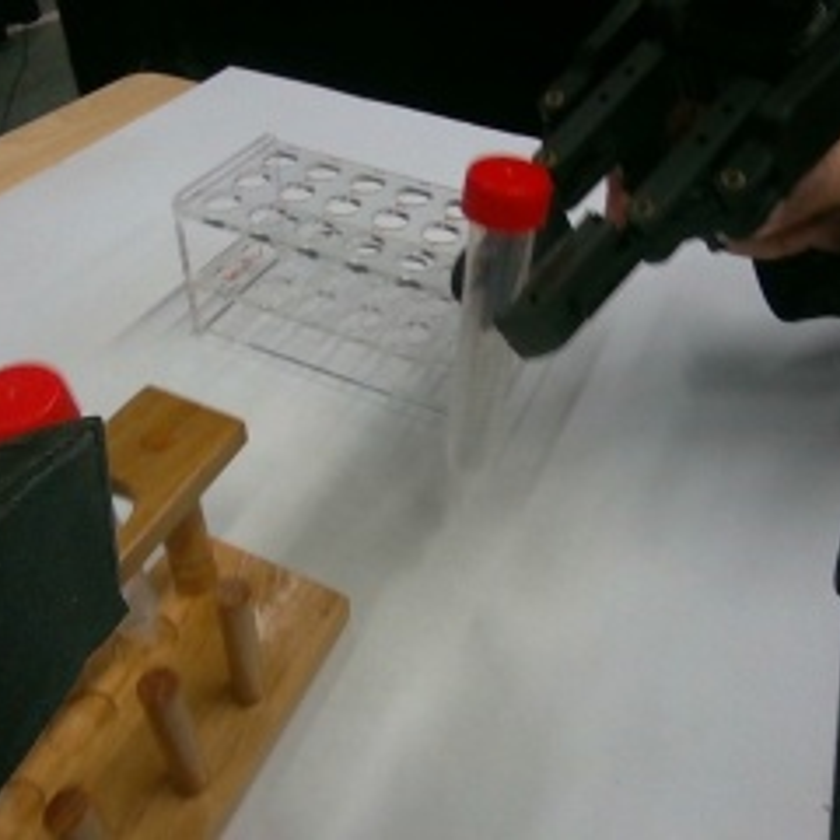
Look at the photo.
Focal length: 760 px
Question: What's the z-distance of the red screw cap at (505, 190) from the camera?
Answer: ~17.9 cm.

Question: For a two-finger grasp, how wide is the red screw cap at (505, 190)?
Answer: ~1.9 cm.

